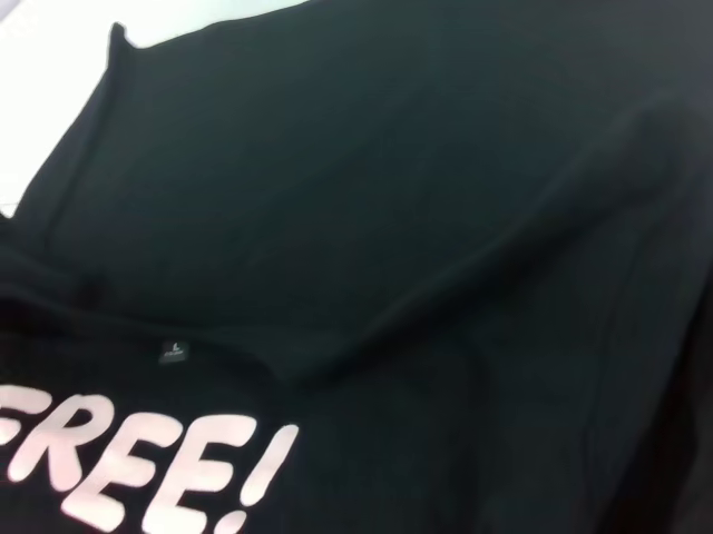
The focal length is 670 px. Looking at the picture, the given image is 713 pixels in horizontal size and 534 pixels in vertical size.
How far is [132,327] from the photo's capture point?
0.358m

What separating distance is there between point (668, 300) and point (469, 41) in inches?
9.00

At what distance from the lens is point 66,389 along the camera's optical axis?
0.346 m

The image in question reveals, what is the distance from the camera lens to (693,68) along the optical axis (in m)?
0.325

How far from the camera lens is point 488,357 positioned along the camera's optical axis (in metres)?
0.266

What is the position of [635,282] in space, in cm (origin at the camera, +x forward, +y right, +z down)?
(26.3, 10.5, 0.5)

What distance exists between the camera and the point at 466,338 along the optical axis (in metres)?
0.275

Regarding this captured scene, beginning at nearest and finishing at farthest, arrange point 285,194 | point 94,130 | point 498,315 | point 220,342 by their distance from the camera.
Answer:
1. point 498,315
2. point 220,342
3. point 285,194
4. point 94,130

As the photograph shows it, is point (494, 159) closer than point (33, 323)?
Yes

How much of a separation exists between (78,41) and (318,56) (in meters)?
0.372

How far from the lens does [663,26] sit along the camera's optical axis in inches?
13.92

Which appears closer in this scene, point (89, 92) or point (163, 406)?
point (163, 406)

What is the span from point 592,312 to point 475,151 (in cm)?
12.0

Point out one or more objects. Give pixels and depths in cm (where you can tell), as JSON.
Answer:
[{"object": "shirt", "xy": [390, 200], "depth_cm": 34.9}, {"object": "small neck label", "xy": [173, 352], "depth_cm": 33.3}, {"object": "lettering", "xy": [146, 467]}]

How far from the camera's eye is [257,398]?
0.961 feet

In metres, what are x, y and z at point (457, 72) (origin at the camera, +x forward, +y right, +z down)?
(0.401, 0.056, -0.116)

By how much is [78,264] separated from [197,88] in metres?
0.180

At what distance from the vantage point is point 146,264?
0.397 metres
